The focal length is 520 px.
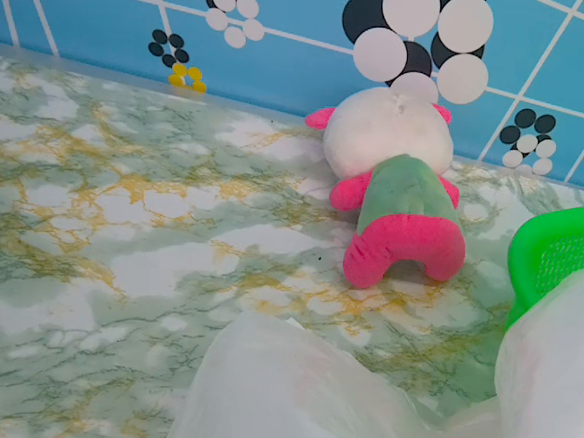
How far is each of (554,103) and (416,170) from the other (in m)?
0.228

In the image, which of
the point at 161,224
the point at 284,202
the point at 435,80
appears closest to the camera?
the point at 161,224

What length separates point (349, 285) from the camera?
44.8 cm

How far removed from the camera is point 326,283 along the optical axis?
0.447 m

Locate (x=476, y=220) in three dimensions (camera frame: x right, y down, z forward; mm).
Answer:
(197, 0, 521)

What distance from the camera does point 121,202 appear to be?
0.477 m

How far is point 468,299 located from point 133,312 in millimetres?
279

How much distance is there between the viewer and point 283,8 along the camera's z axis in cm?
53.3

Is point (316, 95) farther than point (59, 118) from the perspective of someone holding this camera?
Yes

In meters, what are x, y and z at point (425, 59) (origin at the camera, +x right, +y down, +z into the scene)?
(0.143, -0.154, 0.539)

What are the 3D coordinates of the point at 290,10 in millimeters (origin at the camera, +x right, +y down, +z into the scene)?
(6, -185, 533)

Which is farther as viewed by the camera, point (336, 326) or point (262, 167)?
point (262, 167)

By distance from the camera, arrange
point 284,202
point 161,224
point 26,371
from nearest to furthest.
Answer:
point 26,371
point 161,224
point 284,202

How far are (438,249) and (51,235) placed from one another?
0.987 ft

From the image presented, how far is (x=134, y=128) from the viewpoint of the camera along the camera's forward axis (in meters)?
0.535

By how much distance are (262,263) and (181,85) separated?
24.2 centimetres

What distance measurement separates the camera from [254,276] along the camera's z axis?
444 mm

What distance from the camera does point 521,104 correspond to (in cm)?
55.2

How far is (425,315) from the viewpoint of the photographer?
1.434ft

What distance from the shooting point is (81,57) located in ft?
1.979

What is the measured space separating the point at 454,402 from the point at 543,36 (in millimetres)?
351

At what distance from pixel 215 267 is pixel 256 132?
0.163 meters

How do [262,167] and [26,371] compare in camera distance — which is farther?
[262,167]
